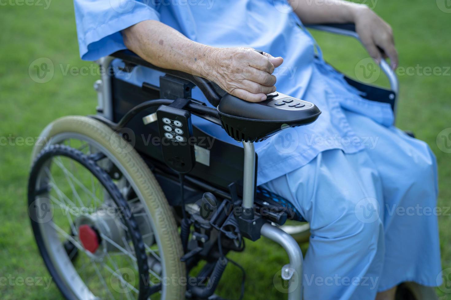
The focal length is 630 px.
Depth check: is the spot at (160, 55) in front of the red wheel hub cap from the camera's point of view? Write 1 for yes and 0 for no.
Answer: 1
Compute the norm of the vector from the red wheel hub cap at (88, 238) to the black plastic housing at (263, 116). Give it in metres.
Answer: 0.6
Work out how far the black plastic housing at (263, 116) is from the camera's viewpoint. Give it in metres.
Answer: 1.1
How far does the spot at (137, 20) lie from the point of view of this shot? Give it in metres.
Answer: 1.3
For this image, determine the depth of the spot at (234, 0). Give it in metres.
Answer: 1.5
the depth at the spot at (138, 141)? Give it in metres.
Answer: 1.4
